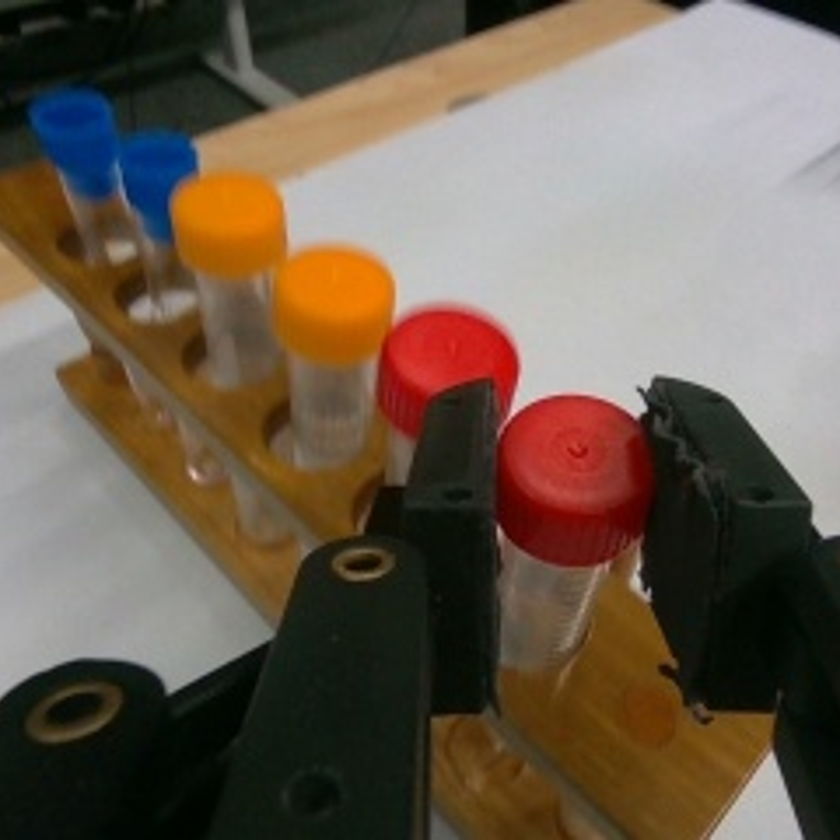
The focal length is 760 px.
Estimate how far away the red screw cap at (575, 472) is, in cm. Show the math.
Real size ≈ 2.2 cm
Edges: (575, 397), (575, 565)
Size in the image = 565 − 397 = 168 px
Depth = focal length × real size / size in the image = 760 × 2.2 / 168 = 10.0 cm
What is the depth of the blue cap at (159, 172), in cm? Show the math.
Real size ≈ 2.3 cm
Edges: (159, 131), (159, 239)
Size in the image = 239 − 131 = 108 px
Depth = focal length × real size / size in the image = 760 × 2.3 / 108 = 16.2 cm
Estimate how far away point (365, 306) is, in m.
0.128
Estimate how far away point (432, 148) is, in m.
0.406
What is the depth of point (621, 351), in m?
0.310
